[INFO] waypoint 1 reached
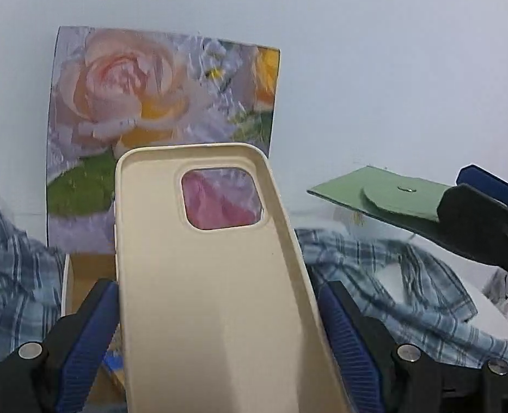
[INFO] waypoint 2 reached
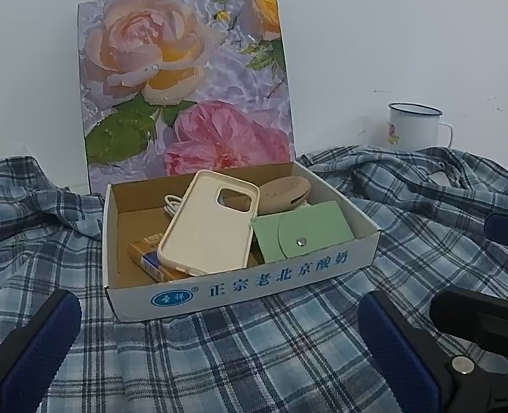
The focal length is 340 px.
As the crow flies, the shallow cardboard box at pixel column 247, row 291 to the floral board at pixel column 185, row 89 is 29.7cm.
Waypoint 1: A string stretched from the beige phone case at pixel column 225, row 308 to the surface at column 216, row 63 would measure 36.2cm.
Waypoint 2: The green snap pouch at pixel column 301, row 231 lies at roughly 31.1cm from the camera.
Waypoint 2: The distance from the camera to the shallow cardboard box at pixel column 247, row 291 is 26.0cm.
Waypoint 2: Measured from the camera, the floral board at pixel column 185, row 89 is 43.0cm away.
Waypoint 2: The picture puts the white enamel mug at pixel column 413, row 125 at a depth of 52.2cm.
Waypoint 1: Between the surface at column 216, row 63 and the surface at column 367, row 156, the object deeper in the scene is the surface at column 367, row 156.
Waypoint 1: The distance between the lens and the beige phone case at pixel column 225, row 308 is 11.8cm.
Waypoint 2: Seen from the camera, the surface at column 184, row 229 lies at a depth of 28.9cm.
